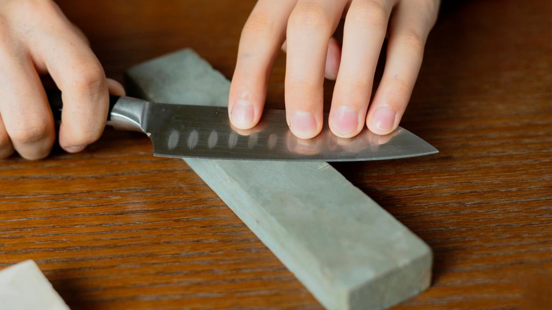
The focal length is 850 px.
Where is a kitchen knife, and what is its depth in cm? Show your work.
Position in the image: (239, 142)
Edges: (52, 109), (433, 153)
Span in the image = √((433 − 52)² + (153 − 109)²) = 384 px
Real span ≈ 17.0 cm
Depth = focal length × real span / span in the image = 850 × 17.0 / 384 = 37.6 cm
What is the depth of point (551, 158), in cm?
39.0
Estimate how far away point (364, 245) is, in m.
0.323
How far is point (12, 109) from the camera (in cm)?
38.6
